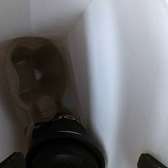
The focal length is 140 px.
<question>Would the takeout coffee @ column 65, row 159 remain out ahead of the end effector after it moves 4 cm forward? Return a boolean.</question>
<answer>false</answer>
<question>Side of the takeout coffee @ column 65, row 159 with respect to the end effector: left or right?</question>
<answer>Left!</answer>
